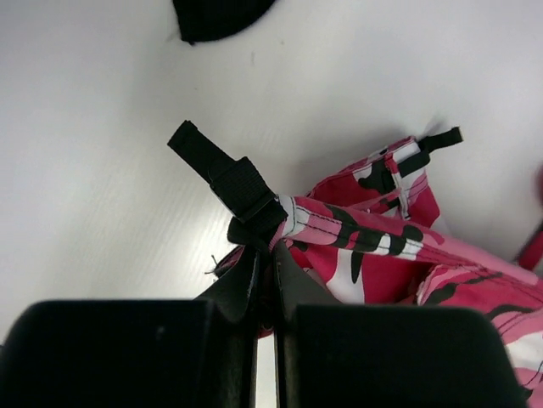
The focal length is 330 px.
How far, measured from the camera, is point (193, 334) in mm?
35

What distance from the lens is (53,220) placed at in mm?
288

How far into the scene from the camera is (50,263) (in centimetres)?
29.6

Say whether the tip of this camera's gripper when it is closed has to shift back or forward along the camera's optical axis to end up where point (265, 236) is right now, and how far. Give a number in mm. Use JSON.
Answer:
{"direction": "back", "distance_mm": 20}

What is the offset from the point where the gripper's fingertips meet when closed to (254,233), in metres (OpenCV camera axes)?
(-0.003, -0.008, -0.022)

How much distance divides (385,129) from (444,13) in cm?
11.3

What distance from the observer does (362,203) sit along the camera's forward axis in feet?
0.976

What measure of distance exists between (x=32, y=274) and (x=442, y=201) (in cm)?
39.9

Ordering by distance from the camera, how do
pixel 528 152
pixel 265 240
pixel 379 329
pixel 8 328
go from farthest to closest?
pixel 528 152 > pixel 8 328 > pixel 265 240 > pixel 379 329

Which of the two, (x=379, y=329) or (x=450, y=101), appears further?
(x=450, y=101)

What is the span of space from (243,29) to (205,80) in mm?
51

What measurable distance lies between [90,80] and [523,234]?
45.8 centimetres

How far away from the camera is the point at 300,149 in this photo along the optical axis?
0.306 m

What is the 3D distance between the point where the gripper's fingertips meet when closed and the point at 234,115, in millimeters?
174

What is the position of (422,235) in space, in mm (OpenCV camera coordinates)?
(102, 20, 224)

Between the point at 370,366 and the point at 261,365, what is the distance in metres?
0.363

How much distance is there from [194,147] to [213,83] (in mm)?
179

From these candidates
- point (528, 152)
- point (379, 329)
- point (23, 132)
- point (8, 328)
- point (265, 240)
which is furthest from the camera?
point (528, 152)

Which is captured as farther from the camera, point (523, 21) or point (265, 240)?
point (523, 21)

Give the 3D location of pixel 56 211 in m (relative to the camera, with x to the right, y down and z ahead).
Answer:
(-0.188, 0.005, 0.287)

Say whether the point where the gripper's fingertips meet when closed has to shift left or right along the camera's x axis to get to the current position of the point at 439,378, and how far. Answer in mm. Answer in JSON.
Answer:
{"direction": "right", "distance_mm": 19}

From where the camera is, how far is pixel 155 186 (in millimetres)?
294

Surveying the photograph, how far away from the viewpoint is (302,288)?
9.1 cm

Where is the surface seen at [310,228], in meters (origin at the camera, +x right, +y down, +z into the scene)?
(0.018, 0.011, 0.158)

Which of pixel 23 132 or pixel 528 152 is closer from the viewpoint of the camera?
pixel 23 132

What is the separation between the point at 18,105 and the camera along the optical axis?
0.866 feet

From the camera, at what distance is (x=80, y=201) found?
0.943ft
